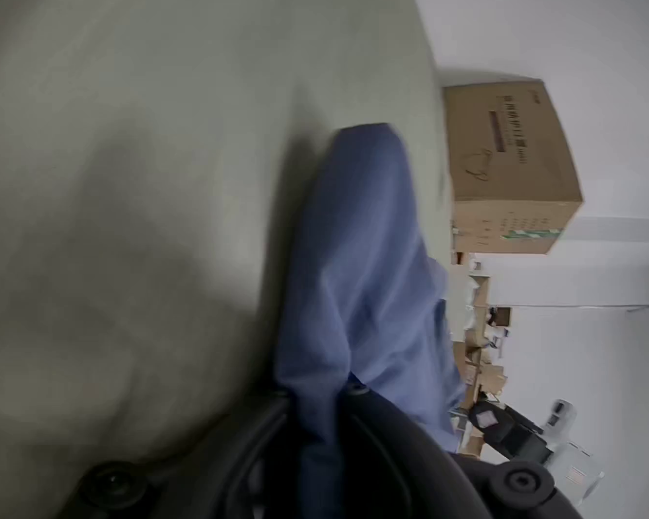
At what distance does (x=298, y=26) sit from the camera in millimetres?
98

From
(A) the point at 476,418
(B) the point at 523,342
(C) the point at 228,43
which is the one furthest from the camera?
(B) the point at 523,342

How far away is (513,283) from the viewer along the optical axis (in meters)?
2.600

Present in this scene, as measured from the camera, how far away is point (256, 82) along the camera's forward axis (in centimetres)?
8.1

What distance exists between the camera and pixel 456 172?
86.8 cm

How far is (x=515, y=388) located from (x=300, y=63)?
141.69 inches

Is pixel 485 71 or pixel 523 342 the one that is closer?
pixel 485 71

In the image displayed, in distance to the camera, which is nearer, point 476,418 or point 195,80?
point 195,80

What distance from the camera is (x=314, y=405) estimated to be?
0.084m

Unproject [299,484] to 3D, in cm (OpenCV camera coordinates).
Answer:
(-0.8, 7.6, 7.3)

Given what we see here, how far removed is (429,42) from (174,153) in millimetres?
1202

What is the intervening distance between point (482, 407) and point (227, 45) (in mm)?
375

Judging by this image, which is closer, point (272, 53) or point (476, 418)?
point (272, 53)

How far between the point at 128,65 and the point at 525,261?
11.220ft

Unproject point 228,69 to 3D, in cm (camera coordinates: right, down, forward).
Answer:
(-2.9, -5.9, 6.9)

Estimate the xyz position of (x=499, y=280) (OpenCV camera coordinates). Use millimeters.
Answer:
(1938, 236, 2674)

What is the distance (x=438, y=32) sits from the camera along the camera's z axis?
0.762 meters

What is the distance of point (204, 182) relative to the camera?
69 mm

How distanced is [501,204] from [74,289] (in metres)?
1.035

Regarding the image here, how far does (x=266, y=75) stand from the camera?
0.279ft

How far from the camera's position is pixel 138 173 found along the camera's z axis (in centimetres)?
5.1

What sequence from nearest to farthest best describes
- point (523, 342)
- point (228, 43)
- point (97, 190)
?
point (97, 190) → point (228, 43) → point (523, 342)

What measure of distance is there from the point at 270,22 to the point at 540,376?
3.688 m
